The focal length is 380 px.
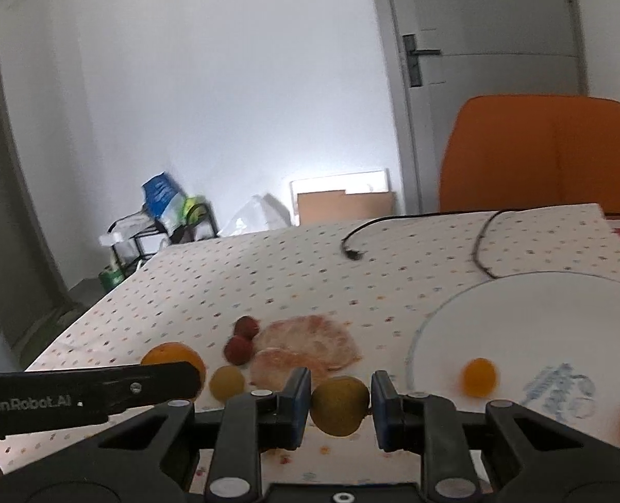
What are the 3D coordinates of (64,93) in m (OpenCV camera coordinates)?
(-1.594, -1.042, 1.957)

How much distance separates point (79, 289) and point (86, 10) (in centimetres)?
191.9

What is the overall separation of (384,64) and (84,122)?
5.897ft

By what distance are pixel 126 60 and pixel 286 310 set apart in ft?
6.838

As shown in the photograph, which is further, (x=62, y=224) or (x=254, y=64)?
(x=62, y=224)

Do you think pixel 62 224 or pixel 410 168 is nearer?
pixel 410 168

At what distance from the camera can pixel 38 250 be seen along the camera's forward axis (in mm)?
2212

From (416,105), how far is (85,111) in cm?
191.3

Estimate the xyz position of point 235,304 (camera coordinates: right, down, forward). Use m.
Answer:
(-0.080, 0.055, 0.402)

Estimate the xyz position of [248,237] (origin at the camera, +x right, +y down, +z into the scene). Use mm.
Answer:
(-97, -23, 600)

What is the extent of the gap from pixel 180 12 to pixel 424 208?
62.29 inches

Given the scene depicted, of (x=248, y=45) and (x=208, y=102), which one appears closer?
(x=248, y=45)

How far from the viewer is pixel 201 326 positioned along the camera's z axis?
37.6cm

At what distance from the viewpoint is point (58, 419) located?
9.6cm

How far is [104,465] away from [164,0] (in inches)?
86.24

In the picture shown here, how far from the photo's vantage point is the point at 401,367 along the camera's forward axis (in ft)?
0.863

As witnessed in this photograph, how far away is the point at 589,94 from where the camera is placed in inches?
48.54

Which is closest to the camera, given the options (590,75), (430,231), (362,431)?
(362,431)

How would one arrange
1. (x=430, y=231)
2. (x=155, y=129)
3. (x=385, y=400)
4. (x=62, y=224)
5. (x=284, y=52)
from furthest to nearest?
1. (x=62, y=224)
2. (x=155, y=129)
3. (x=284, y=52)
4. (x=430, y=231)
5. (x=385, y=400)

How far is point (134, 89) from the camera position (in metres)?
1.849

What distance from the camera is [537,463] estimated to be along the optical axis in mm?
52

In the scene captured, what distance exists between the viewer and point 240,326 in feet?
1.077

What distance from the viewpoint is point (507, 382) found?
21.6 centimetres
